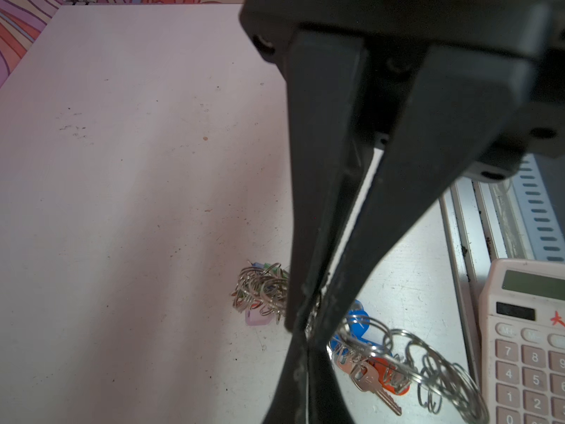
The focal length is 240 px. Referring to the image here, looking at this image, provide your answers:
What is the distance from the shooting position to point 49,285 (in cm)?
30.6

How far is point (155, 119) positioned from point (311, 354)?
0.41 meters

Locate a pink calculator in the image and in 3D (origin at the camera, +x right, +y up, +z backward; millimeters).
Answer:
(559, 341), at (247, -108, -188)

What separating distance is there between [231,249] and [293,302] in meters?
0.22

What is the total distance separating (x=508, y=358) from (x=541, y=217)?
6.63 inches

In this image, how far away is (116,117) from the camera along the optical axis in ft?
1.31

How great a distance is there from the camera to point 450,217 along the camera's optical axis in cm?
27.1

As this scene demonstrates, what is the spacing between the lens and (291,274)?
3.13 inches

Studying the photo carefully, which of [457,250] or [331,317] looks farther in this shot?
[457,250]

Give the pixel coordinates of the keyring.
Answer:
[442, 370]

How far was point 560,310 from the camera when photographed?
0.19 m

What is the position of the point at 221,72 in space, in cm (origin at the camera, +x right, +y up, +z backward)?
(-10.1, 22.1, -41.2)

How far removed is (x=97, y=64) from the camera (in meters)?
0.46

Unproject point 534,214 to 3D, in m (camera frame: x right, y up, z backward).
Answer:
(0.302, -0.003, -0.255)

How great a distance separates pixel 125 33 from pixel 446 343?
0.69m

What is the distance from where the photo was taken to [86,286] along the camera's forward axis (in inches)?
11.79

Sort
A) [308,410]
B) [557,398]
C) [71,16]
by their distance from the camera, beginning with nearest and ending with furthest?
1. [308,410]
2. [557,398]
3. [71,16]

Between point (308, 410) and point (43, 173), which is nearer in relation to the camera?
point (308, 410)

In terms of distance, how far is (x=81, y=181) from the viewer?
35.9 centimetres
